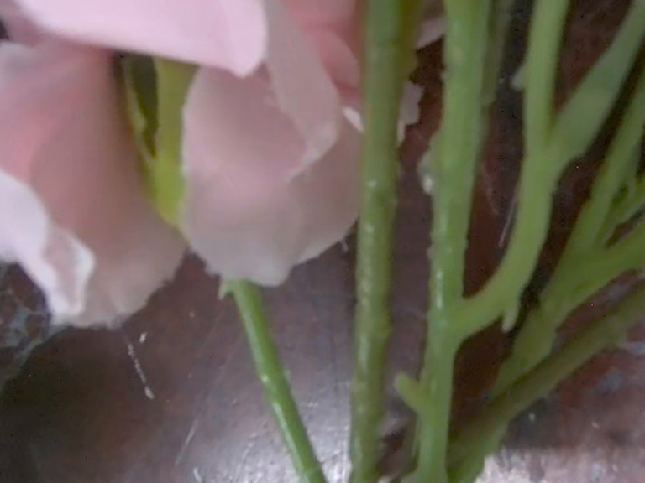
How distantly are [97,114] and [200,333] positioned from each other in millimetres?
58

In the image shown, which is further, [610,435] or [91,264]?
[610,435]

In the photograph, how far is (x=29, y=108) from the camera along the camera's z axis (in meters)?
0.071

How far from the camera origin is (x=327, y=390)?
0.383 feet

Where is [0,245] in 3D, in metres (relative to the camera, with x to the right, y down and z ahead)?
(-0.038, 0.000, 0.078)

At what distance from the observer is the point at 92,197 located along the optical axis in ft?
0.249

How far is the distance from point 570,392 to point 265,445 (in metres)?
0.064

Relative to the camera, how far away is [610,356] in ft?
0.315

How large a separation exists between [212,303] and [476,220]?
5.6cm

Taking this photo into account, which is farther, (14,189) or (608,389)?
(608,389)

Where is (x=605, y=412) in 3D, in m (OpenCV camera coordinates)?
(0.053, 0.030, 0.099)

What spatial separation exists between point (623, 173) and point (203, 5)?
63 mm

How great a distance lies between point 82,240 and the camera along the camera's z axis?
75mm

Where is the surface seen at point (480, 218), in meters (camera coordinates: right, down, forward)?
(0.029, -0.004, 0.098)

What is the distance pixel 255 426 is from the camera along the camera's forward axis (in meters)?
0.125

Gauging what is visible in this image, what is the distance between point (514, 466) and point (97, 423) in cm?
9.1

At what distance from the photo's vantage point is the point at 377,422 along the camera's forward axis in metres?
0.095

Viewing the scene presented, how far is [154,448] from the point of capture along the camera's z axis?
135 millimetres

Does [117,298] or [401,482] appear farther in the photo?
[401,482]

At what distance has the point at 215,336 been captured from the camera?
123 mm
